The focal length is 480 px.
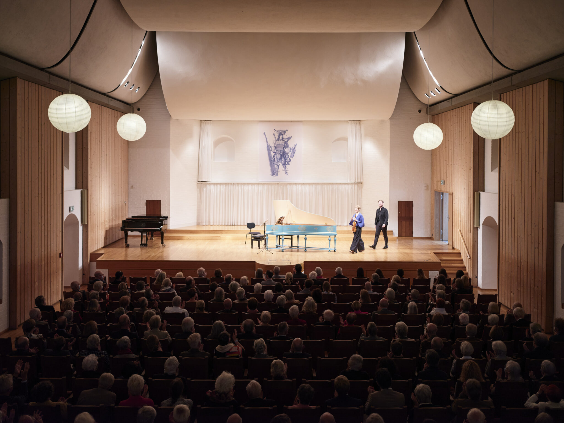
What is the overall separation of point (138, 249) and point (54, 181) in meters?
3.60

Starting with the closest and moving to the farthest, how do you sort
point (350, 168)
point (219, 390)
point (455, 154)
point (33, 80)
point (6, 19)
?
point (219, 390) → point (6, 19) → point (33, 80) → point (455, 154) → point (350, 168)

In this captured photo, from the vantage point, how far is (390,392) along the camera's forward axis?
404 centimetres

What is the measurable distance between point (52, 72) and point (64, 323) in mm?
6630

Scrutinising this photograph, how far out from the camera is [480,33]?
9680 millimetres

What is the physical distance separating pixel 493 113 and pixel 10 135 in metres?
8.87

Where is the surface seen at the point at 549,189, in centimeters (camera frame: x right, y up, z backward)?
(515, 43, -918)

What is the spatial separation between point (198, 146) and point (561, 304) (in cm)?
1284

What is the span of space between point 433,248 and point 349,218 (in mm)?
4158

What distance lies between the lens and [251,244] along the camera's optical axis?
14062 millimetres

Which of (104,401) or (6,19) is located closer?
(104,401)

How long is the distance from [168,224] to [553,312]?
1183 centimetres

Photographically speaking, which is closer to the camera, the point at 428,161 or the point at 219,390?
the point at 219,390

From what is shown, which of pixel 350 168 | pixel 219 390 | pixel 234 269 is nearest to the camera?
pixel 219 390

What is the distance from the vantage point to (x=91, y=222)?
43.5 feet

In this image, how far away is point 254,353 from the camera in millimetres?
5348

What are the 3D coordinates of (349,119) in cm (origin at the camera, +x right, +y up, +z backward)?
(233, 319, -1652)

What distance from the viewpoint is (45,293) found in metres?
10.4

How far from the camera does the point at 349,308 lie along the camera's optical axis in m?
7.16

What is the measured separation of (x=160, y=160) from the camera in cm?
1645

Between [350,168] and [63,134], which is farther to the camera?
[350,168]

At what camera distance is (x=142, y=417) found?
3443 millimetres

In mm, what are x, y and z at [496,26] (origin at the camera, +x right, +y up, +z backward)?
(4027, 3465, -8930)
